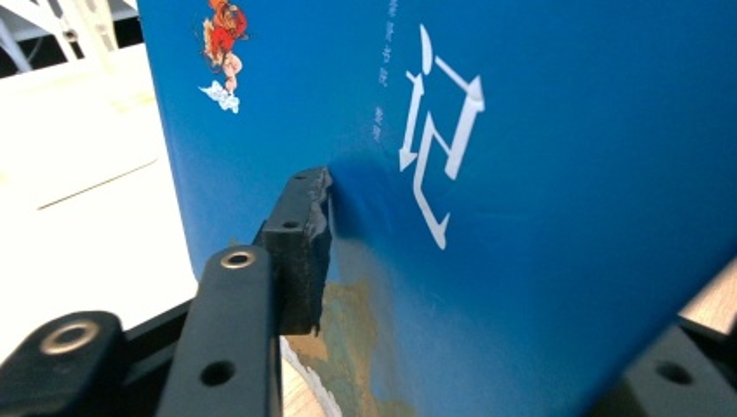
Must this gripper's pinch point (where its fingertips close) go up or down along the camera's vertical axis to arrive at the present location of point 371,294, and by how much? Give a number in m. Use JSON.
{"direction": "down", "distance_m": 0.019}

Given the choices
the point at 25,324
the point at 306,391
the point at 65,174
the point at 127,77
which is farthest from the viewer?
the point at 127,77

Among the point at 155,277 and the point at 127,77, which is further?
the point at 127,77

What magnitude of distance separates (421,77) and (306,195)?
37 millimetres

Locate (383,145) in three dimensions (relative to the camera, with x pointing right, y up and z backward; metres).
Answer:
(0.003, 0.013, -0.078)

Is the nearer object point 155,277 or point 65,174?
point 155,277

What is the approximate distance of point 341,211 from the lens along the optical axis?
0.094 m

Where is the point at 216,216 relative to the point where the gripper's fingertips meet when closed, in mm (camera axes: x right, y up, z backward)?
(-79, -1, -60)

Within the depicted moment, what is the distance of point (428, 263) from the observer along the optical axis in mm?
75

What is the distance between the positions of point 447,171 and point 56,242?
26.2cm

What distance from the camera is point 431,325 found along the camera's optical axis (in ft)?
0.256

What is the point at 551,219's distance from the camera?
52mm

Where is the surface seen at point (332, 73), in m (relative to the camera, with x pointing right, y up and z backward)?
(-0.008, 0.030, -0.084)

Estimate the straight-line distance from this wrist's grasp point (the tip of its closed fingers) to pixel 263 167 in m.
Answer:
0.048

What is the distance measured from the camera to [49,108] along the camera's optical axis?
33.8cm

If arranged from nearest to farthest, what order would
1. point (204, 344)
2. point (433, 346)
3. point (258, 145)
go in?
point (204, 344) < point (433, 346) < point (258, 145)

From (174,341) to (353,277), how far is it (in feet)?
0.140

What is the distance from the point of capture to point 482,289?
6.5 centimetres

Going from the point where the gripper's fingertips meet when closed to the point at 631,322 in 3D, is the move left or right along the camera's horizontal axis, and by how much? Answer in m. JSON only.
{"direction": "right", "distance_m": 0.024}

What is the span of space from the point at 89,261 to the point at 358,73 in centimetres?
22.1

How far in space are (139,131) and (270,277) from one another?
1.036ft

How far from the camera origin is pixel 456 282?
7.0 cm

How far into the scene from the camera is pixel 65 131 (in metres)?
0.312

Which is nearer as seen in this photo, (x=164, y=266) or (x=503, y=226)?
(x=503, y=226)

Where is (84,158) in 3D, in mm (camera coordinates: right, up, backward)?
(-217, 38, -285)

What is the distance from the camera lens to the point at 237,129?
0.427ft

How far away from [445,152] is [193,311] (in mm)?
48
